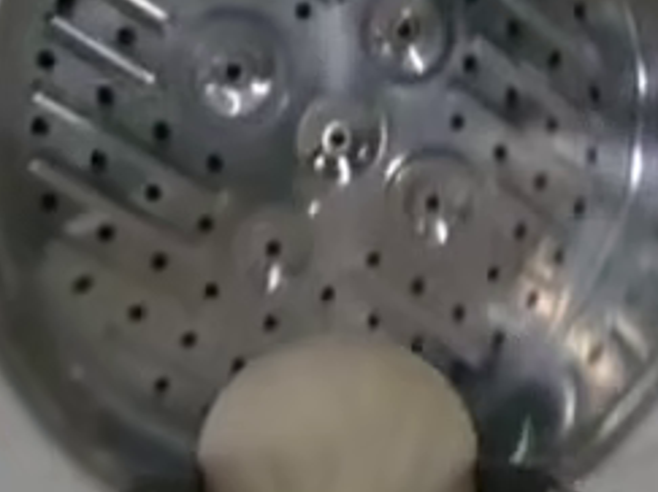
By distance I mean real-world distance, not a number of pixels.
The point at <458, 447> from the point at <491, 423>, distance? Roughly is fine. It's about 0.14 m.
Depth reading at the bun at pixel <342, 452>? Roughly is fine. Looks like 0.23 m.
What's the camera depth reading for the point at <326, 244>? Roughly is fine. Somewhere near 0.37 m.
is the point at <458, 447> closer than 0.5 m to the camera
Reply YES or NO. YES
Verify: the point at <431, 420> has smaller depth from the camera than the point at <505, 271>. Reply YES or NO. YES
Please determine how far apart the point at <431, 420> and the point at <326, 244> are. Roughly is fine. Estimated: 0.15 m.
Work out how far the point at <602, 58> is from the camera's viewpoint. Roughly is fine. Estimated at 0.38 m.
